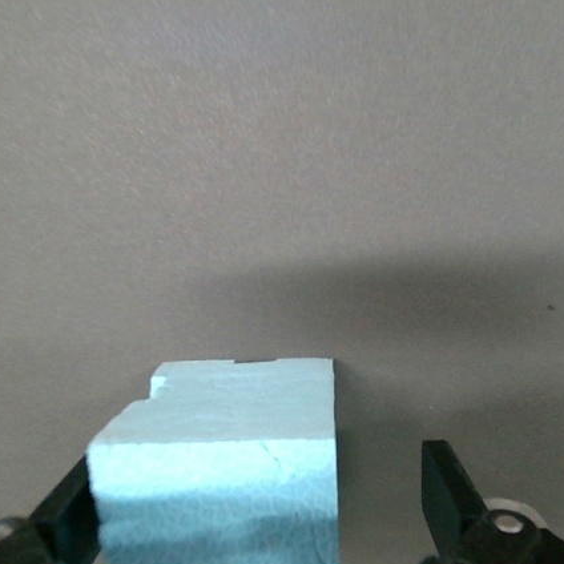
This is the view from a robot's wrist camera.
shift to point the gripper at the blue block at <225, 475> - 7mm left, 24mm up
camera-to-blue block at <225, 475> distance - 112mm
